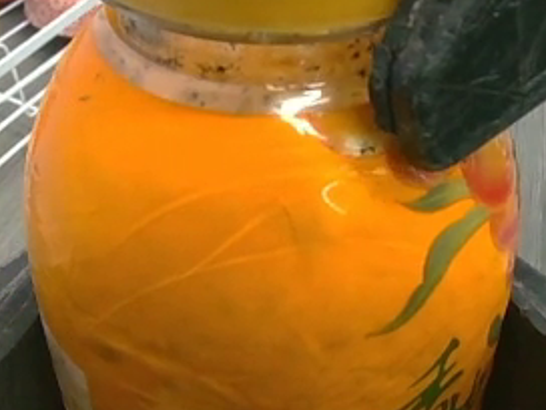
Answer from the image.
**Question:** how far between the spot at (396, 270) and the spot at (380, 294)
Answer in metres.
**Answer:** 0.003 m

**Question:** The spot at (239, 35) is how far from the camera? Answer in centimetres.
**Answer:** 6.8 cm

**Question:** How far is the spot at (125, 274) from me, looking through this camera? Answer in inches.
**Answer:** 3.2 in

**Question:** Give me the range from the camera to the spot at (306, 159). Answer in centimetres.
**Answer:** 7.4 cm

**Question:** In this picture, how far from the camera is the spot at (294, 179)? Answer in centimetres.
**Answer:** 7.4 cm

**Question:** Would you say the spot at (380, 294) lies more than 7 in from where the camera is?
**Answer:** no

